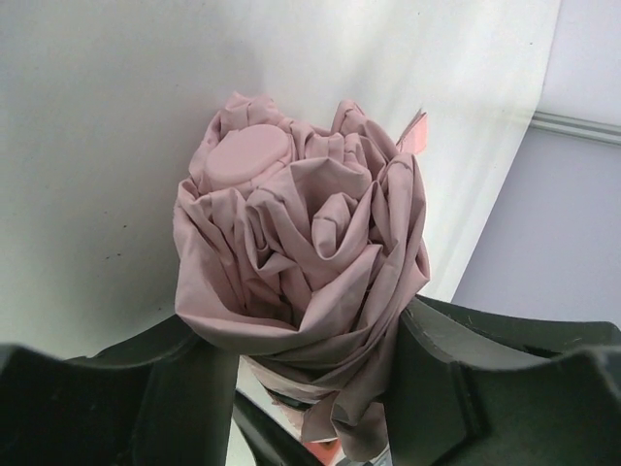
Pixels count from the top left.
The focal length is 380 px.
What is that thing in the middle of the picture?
It is a bunched-up bundle of pink fabric that looks like a folded umbrella.
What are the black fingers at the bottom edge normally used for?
They are used for gripping and holding objects.
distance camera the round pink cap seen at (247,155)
around 4.0 inches
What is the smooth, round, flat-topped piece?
A round pink cap
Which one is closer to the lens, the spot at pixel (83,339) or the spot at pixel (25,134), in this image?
the spot at pixel (25,134)
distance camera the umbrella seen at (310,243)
around 3.7 inches
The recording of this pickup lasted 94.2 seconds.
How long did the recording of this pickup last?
94.2 seconds
